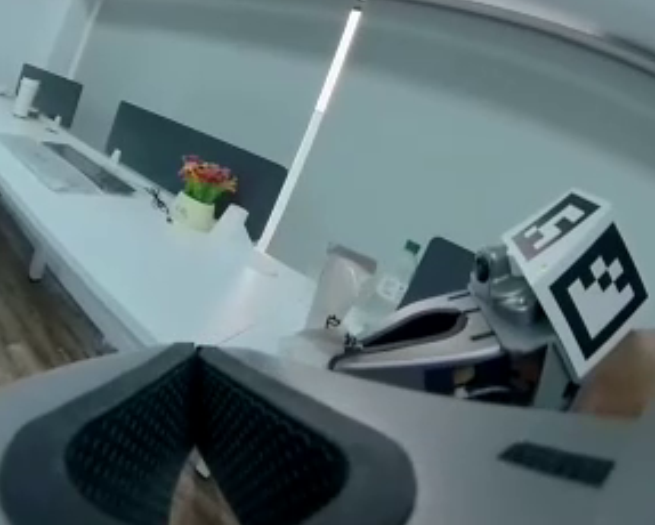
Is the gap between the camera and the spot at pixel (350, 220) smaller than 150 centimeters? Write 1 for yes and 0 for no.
1

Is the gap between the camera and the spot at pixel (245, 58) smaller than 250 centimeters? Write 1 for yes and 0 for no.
1

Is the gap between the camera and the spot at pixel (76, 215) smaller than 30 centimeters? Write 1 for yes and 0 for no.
0

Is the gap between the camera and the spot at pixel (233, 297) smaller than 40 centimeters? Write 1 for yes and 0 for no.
0

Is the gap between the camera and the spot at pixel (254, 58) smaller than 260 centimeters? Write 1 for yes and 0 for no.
1

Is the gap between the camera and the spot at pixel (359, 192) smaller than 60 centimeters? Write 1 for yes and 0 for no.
0

